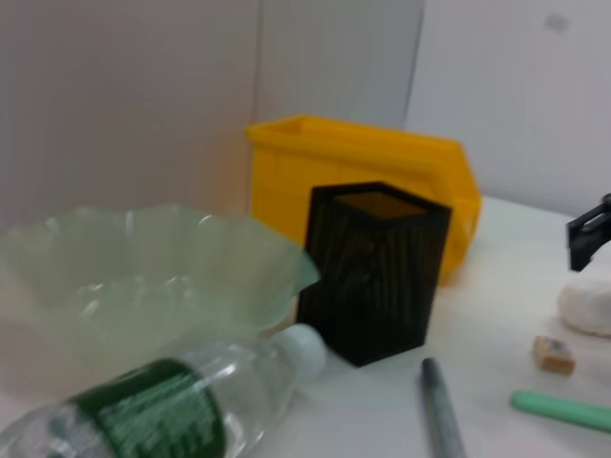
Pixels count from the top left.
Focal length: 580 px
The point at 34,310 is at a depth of 0.396 metres.
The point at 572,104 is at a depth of 0.821 metres.
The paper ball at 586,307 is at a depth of 0.472 metres.
